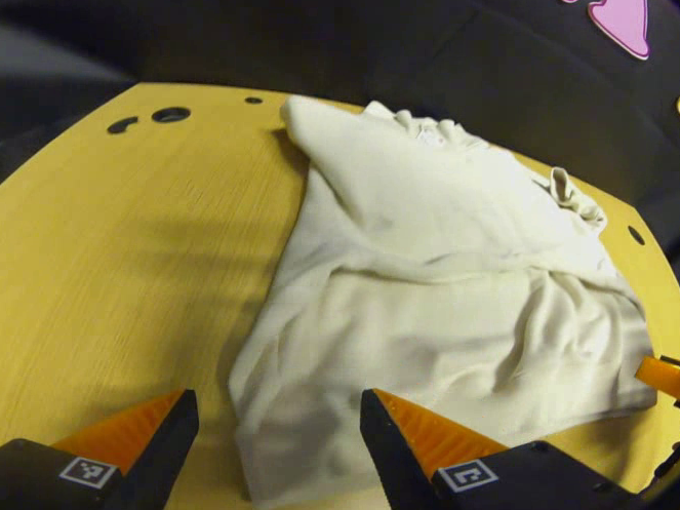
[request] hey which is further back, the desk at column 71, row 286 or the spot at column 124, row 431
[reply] The desk at column 71, row 286, by depth.
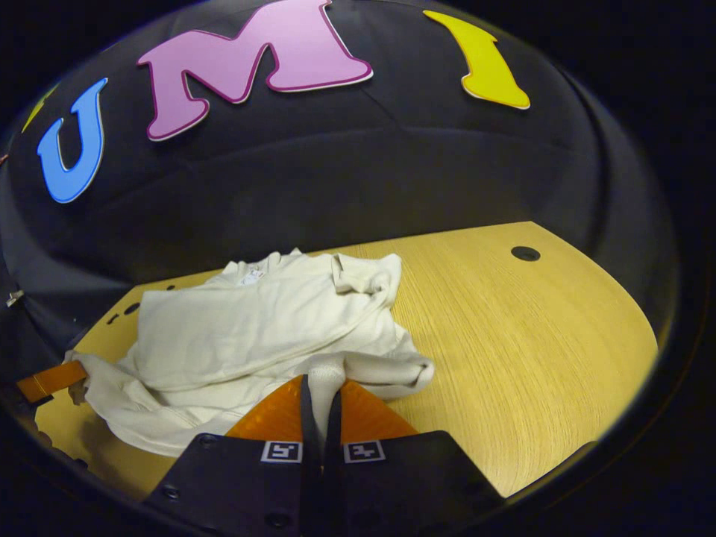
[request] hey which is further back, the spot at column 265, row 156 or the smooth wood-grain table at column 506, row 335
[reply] The spot at column 265, row 156, by depth.
